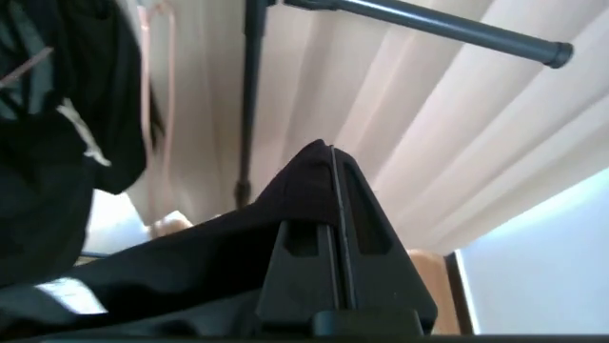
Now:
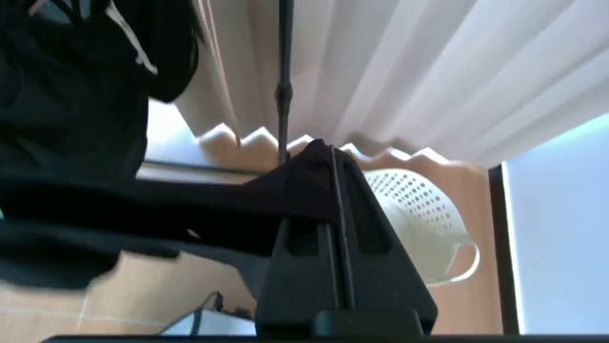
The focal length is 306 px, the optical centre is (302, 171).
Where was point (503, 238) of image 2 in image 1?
[468, 329]
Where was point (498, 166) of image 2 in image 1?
[452, 254]
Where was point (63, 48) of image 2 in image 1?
out of view
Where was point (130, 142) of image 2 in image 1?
[67, 238]
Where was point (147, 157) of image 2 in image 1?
[86, 251]
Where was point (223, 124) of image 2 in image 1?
[177, 211]
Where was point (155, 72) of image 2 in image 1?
[108, 165]
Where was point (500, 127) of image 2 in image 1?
[450, 216]
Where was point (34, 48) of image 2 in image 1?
out of view
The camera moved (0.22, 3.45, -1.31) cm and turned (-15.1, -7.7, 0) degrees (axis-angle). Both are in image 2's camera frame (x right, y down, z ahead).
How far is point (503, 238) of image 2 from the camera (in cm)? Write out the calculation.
Same point in image 1: (468, 329)
Lens distortion: small
Without the rotation = (468, 329) rotated by (15.1, 7.7, 0) degrees = (506, 246)
Shift in y = 246 - 238 = 8 px, too small to triangulate
Estimated depth ≈ 128.4 cm
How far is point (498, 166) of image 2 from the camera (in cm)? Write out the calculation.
Same point in image 1: (452, 254)
Lens distortion: small
Without the rotation = (452, 254) rotated by (15.1, 7.7, 0) degrees = (500, 174)
Shift in y = 174 - 166 = 8 px, too small to triangulate
Estimated depth ≈ 136.6 cm
